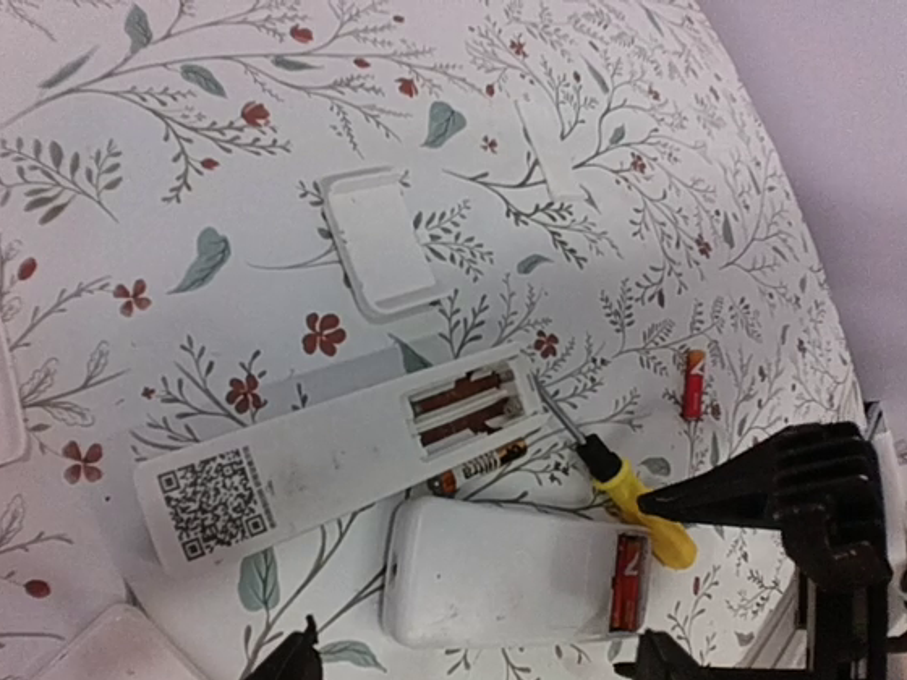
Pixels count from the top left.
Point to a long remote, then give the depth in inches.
(289, 470), 6.0 inches

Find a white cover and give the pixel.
(378, 243)

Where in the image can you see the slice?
no slice in this image

